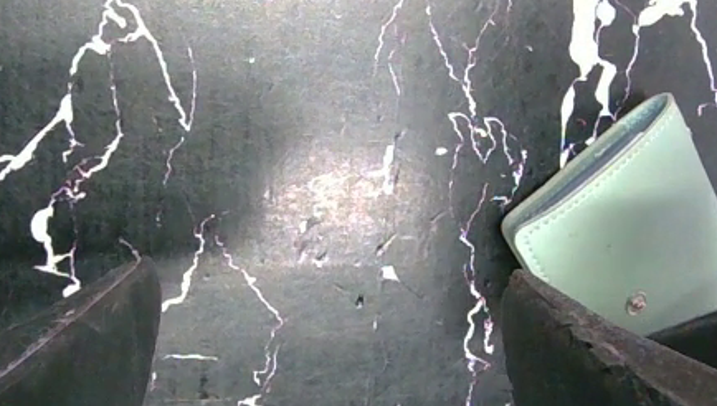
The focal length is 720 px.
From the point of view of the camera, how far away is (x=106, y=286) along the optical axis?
12.8cm

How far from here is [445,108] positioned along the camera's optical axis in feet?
0.75

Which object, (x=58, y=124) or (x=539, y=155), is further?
(x=539, y=155)

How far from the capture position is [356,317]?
234 millimetres

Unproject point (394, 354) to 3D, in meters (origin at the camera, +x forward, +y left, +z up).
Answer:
(0.243, -0.012, -0.051)

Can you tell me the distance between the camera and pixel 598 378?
0.10 metres

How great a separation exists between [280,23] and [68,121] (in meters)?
0.06

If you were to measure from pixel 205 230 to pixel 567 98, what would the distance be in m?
0.13

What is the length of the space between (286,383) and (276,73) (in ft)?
0.33

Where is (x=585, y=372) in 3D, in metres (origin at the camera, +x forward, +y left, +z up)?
(0.100, -0.031, -0.023)

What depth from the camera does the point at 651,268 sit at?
9.95 inches

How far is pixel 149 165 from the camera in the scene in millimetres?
198

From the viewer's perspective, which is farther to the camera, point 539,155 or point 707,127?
point 707,127

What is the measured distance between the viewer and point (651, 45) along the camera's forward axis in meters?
0.25

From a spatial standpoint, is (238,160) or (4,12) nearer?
(4,12)

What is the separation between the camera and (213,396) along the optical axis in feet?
0.73

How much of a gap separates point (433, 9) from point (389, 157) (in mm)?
47
